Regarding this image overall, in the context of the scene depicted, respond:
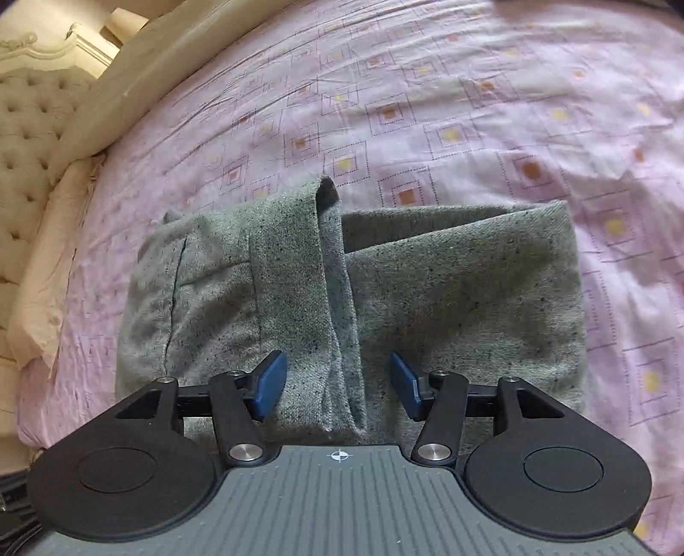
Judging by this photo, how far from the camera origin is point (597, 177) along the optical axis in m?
0.130

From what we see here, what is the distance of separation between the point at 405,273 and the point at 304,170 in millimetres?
138

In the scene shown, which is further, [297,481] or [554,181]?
[554,181]

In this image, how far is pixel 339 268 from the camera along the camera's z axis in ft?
0.477

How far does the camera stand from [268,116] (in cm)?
29.9

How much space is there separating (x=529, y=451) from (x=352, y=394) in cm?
8.7

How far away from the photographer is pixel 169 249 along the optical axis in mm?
217

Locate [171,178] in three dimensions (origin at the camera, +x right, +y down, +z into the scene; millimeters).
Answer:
(-227, -144, 372)

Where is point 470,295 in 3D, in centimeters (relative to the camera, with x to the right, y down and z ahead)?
(6.2, 0.5, 14.1)

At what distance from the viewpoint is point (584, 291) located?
0.404 feet

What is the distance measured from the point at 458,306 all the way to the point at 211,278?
129 mm

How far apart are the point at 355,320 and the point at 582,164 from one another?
161mm

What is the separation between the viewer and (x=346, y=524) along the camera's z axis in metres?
0.040

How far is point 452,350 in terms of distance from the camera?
0.471 ft

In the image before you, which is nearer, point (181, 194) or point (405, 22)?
point (405, 22)

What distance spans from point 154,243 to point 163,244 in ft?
0.056

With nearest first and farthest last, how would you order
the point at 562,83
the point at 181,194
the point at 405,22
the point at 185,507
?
1. the point at 185,507
2. the point at 562,83
3. the point at 405,22
4. the point at 181,194

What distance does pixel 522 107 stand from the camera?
0.549 ft

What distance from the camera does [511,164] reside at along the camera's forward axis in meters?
0.161

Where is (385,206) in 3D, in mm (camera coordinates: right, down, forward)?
(30, -51, 200)

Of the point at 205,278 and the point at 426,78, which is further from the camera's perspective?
the point at 426,78

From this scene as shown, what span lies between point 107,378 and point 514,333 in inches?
17.49

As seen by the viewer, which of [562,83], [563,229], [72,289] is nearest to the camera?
[563,229]
